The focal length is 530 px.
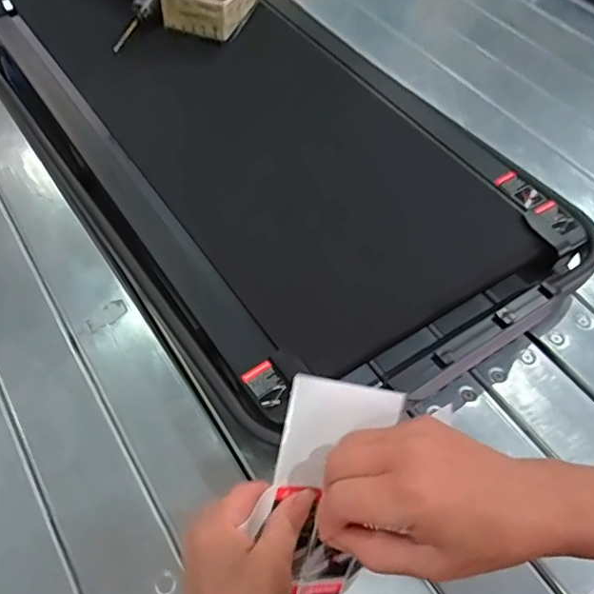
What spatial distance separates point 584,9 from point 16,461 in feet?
4.63

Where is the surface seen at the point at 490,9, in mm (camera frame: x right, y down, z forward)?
(416, -617, 1253)

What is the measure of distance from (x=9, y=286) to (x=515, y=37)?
3.574ft

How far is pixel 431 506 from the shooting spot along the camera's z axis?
228 mm

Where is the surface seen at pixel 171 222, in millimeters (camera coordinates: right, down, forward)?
(-166, -96, 703)

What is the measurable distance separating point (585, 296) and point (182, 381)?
55.2 cm

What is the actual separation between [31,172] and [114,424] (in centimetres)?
48.8

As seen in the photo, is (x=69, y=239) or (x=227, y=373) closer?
(x=227, y=373)

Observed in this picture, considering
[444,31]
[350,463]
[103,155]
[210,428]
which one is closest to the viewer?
[350,463]

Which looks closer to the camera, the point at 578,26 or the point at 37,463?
the point at 37,463

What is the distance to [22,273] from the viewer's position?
729 millimetres

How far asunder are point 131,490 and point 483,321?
0.44 meters

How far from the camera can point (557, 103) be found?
3.382 ft

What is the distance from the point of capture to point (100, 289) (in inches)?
28.03

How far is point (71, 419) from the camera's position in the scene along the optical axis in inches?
23.45

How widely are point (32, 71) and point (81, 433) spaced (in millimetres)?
642

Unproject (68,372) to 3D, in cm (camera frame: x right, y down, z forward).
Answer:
(-28.2, 9.4, 63.1)

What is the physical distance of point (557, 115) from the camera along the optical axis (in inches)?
41.39

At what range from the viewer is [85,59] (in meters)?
0.91

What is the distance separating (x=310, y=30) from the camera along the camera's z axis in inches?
39.24

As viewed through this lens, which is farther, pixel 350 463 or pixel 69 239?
pixel 69 239

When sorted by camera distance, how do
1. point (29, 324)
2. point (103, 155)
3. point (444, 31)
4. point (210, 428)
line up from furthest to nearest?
1. point (444, 31)
2. point (103, 155)
3. point (29, 324)
4. point (210, 428)

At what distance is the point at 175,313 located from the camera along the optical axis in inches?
24.61
